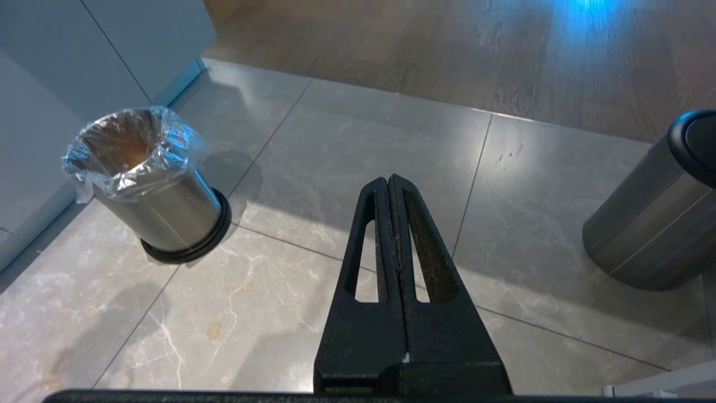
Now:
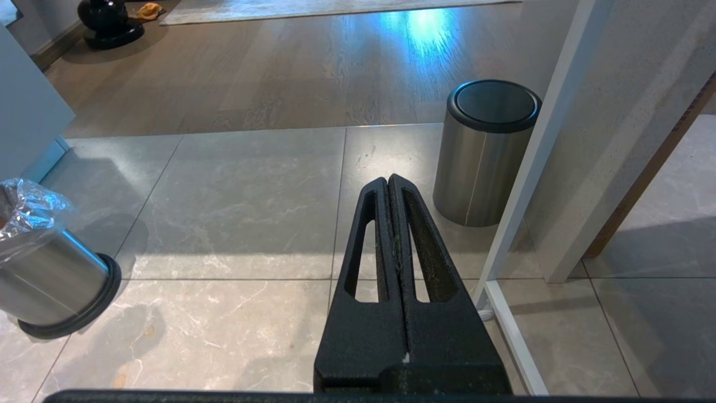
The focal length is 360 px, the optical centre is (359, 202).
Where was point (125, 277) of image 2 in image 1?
[234, 222]
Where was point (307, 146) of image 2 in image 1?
[443, 126]
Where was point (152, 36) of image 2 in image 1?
out of view
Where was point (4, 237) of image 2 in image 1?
[145, 171]
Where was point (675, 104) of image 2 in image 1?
out of view
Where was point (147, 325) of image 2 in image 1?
[247, 280]
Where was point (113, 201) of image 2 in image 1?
[236, 136]
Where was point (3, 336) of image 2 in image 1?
[127, 245]
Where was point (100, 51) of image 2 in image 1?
out of view
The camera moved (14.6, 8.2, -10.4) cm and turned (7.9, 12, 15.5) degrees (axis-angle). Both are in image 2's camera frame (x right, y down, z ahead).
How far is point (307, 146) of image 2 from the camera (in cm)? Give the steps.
Same point in image 1: (443, 126)
Lens distortion: small
Corrected for the turn = (443, 126) rotated by (-7.9, -12, -15.5) degrees = (350, 169)
Parallax in x = 350 - 307 = 43 px
Pixels from centre = 350 - 359 = -9 px
Depth = (focal length * move right - pixels from centre * move ahead) / parallax = (360 * 14.6 - (-9) * (-10.4)) / 43 = (5256 - 93.6) / 43 = 5162.4 / 43 = 120.1 cm
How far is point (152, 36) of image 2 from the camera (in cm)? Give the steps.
Same point in image 1: out of view, so can't triangulate
Depth by eye ≈ 186.4 cm
